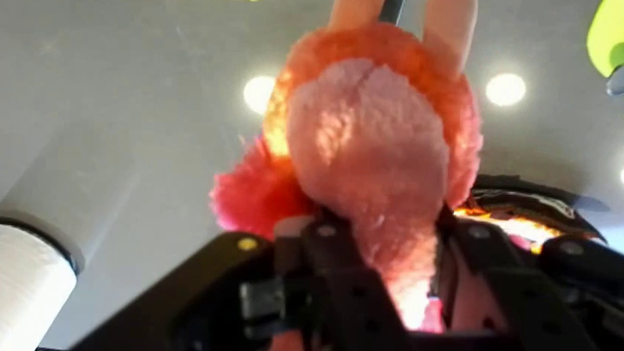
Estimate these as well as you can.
Input: Determine the distance from the surface at <453, 244> to the surface at <454, 1>. Tell me briefly.
Output: Around 0.088 m.
Input: Do you see a coral-pink plush toy anywhere? Write 1 for yes and 0 for no.
Output: 1
